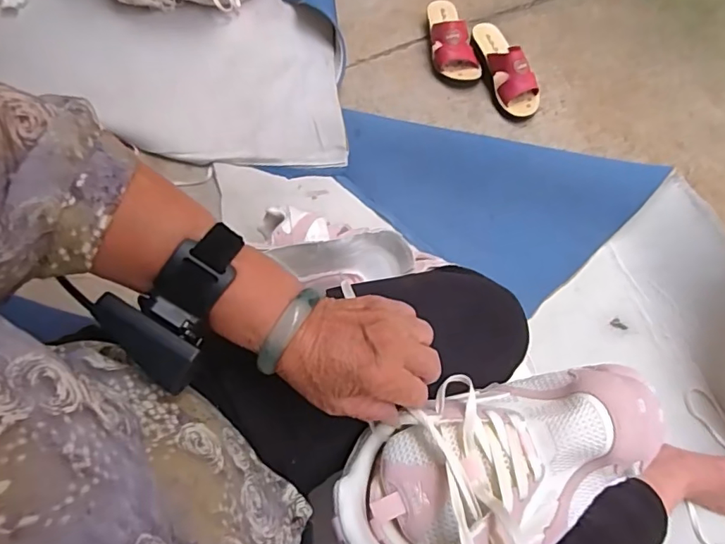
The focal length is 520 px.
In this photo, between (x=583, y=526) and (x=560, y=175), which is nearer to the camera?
(x=583, y=526)

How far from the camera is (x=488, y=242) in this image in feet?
2.877

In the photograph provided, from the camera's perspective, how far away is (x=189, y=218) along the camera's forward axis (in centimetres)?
31.7

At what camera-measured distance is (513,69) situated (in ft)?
3.112

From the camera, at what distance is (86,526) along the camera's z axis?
0.202 meters

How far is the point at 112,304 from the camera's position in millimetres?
324

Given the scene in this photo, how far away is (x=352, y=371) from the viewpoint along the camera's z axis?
31.9 centimetres

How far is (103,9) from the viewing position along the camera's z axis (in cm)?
117.8

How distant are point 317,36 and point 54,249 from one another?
2.847ft

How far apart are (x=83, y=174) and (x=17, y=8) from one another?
116.0 centimetres

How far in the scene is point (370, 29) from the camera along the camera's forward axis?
1.122 m

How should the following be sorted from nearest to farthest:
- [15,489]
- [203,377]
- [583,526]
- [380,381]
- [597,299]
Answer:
[15,489] → [380,381] → [203,377] → [583,526] → [597,299]

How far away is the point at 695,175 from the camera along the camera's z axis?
912 millimetres

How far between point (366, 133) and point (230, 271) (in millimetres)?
679

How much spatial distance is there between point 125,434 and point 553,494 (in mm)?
287

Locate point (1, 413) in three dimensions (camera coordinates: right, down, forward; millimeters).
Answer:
(-130, 51, 199)

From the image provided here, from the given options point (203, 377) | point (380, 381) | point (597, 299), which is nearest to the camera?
point (380, 381)

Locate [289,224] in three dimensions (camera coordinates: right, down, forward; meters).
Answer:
(-0.102, -0.068, 0.752)

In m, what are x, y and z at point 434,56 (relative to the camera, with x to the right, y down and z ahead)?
(0.148, -0.436, 1.035)

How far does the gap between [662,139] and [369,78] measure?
0.587 m

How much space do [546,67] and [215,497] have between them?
1017mm

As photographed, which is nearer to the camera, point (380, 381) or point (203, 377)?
point (380, 381)

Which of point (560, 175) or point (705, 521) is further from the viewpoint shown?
point (560, 175)
